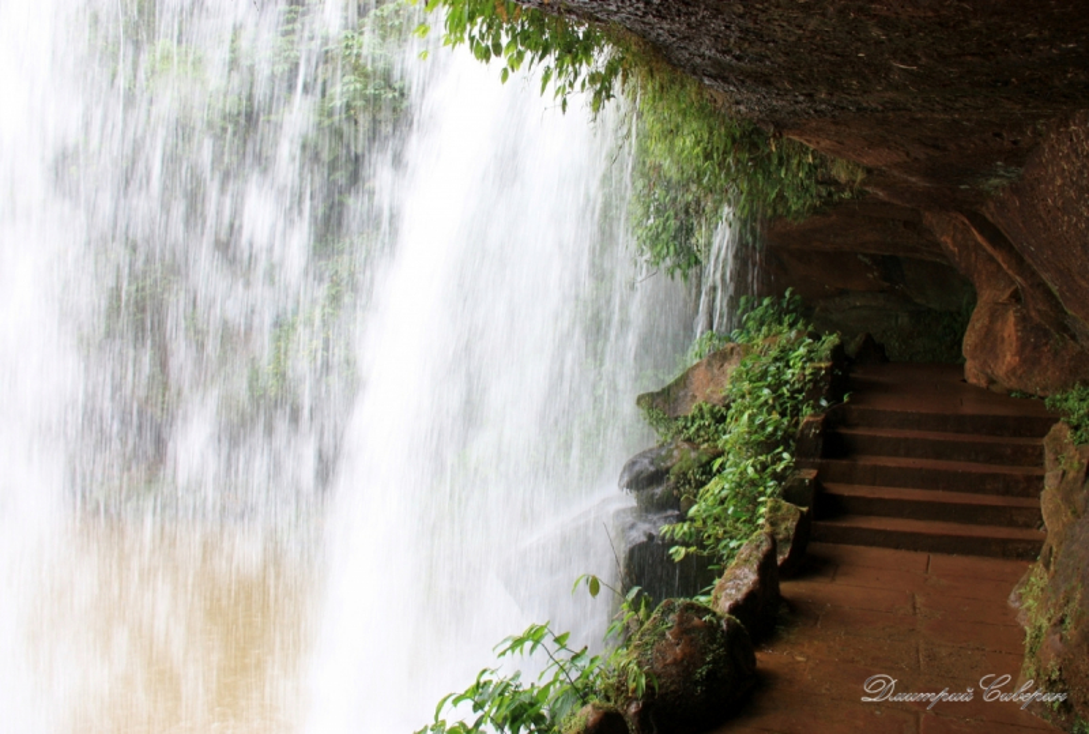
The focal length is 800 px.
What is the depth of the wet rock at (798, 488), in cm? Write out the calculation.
Opposite edges: (805, 468), (798, 506)
Real span ~ 30.1 cm
Span in pixels = sqrt((805 - 798)**2 + (506 - 468)**2) = 39 px
Depth = focal length * real span / span in pixels = 800 * 30.1 / 39 = 617.4 cm
